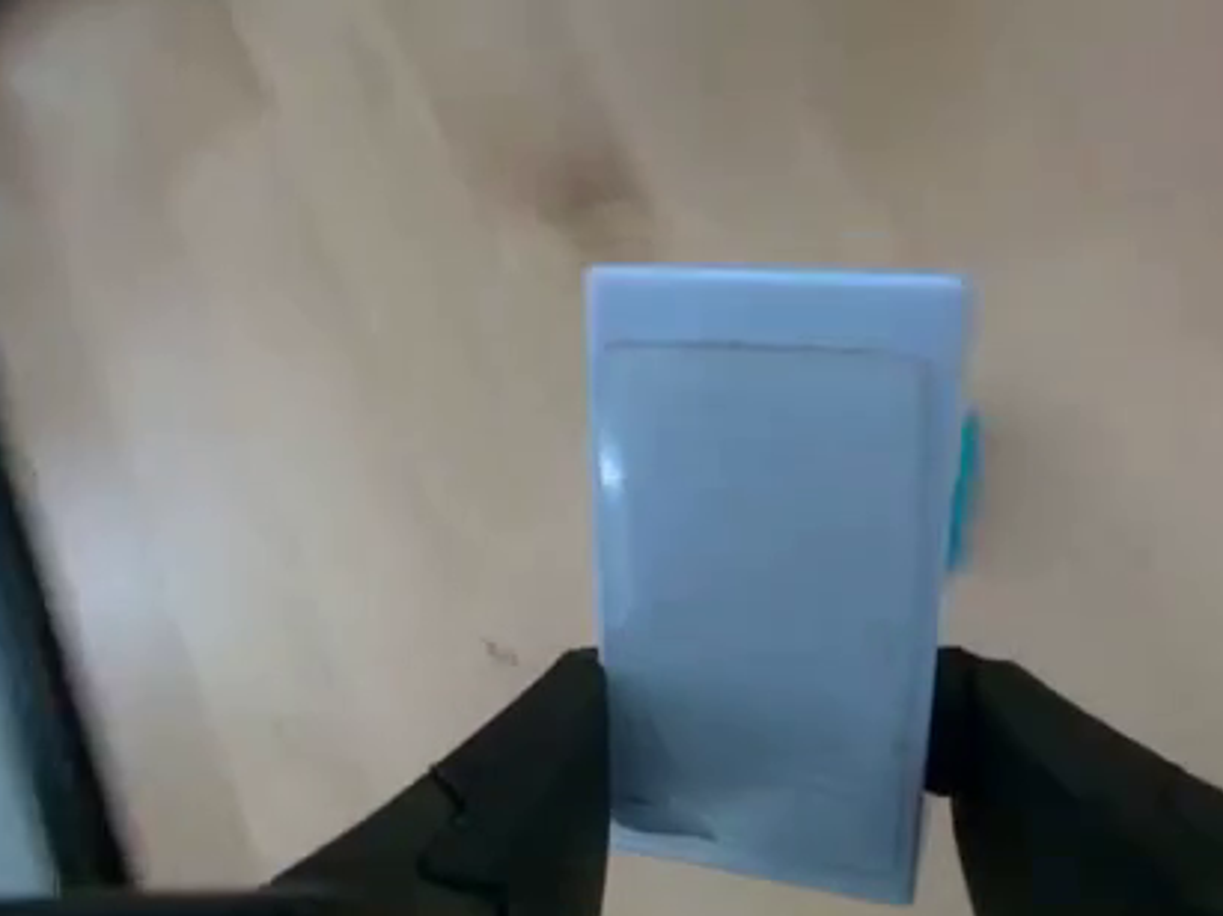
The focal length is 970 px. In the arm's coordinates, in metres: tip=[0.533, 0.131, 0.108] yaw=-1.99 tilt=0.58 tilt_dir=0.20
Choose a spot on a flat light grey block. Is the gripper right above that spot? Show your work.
Flat light grey block: at (772, 596)
Spot straight below the gripper: (788, 691)
Offset right in the image ~ 0.004 m
Offset up in the image ~ 0.011 m
Image right, in the arm's axes = (cos(yaw), sin(yaw)) = (cos(-1.99), sin(-1.99)) = (-0.407, -0.913)
Image up, in the arm's axes = (-sin(yaw), cos(yaw)) = (0.913, -0.407)
Move = offset right * image right + offset up * image up = 0.004 * (-0.407, -0.913) + 0.011 * (0.913, -0.407) = (0.008, -0.008) m
Goal = tip + move = (0.533, 0.131) + (0.008, -0.008) = (0.541, 0.123) m
Length of the move = sqrt(0.008**2 + (-0.008)**2) = 0.011 m
Lined up (within 0.02 m)? 0.011 < 0.02, so yes
